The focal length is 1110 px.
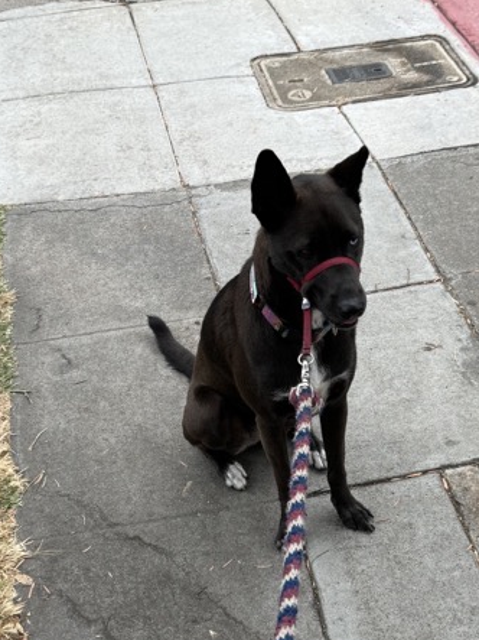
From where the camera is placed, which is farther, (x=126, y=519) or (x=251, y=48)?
(x=251, y=48)

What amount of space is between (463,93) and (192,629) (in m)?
4.05

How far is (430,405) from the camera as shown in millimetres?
4285

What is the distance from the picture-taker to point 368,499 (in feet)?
12.7

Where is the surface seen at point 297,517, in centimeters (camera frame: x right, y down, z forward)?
(13, 45, 252)

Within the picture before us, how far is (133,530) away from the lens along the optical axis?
387 cm

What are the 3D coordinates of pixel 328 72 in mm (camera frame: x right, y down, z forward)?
(531, -1445, 6810)

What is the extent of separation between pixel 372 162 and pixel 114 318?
1771 mm

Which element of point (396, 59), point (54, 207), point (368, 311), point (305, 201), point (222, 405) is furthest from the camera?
point (396, 59)

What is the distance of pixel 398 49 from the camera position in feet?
23.0

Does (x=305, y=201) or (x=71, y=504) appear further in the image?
(x=71, y=504)

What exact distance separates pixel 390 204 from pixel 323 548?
2341 millimetres

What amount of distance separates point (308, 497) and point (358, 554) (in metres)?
0.37

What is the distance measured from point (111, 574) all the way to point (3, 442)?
839 mm

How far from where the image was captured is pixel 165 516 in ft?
12.9

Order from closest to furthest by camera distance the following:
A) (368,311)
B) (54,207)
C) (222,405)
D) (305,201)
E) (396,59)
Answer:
(305,201)
(222,405)
(368,311)
(54,207)
(396,59)

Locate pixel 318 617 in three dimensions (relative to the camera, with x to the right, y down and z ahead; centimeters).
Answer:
(25, 94, 344)

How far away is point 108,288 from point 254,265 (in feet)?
6.17

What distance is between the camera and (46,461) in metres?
4.20

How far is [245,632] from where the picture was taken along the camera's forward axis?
342cm

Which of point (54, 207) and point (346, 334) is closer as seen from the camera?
point (346, 334)

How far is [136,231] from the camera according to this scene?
5.52 metres

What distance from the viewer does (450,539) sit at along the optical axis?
12.0 feet
